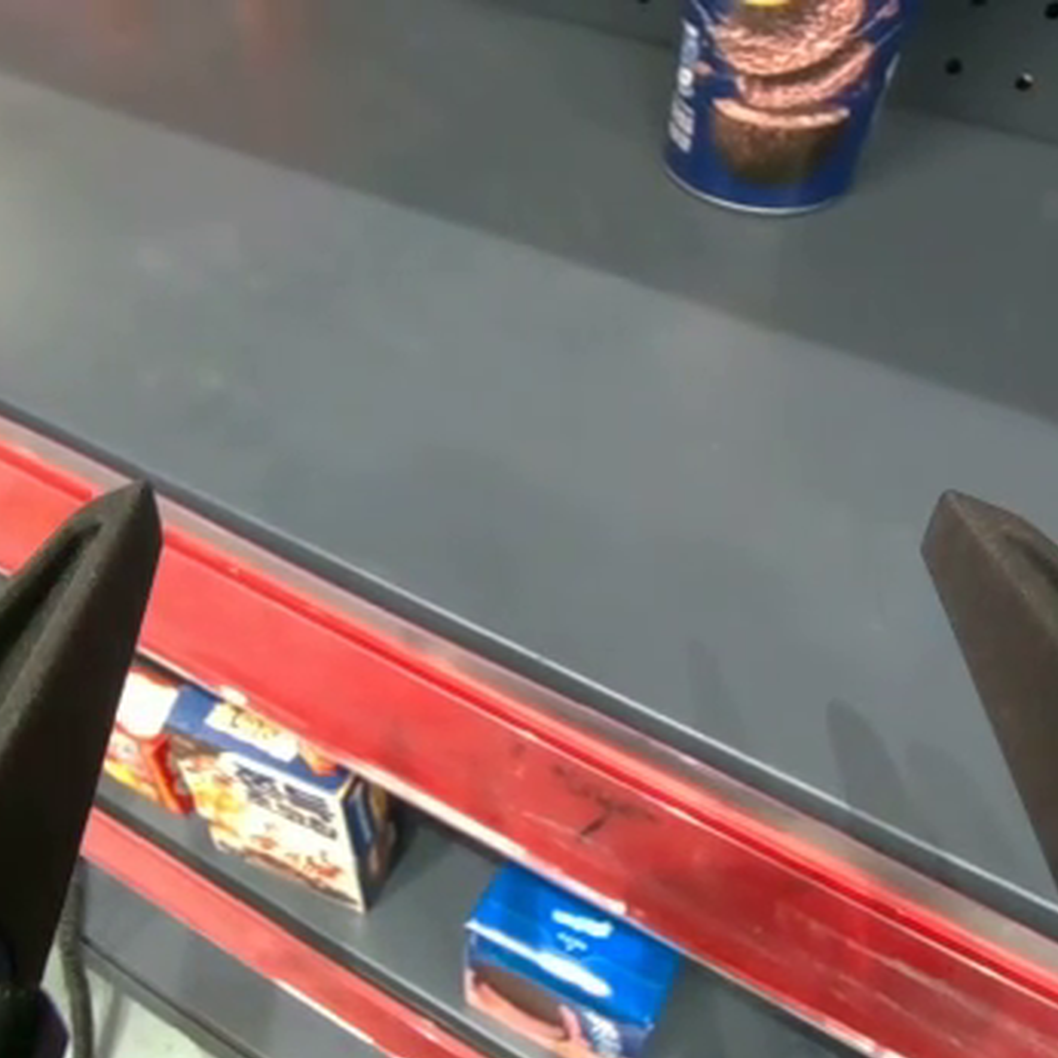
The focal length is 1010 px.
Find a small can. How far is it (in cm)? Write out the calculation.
Pixel: (784, 59)
Edge pixels: (677, 84), (877, 113)
Apparent size = sqrt((877 - 677)^2 + (113 - 84)^2) = 202 px
Physical size ≈ 6.4 cm
Distance = focal length * physical size / apparent size = 1010 * 6.4 / 202 = 32.0 cm
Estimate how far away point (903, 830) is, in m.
0.201
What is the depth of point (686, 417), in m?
0.273
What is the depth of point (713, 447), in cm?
26.5
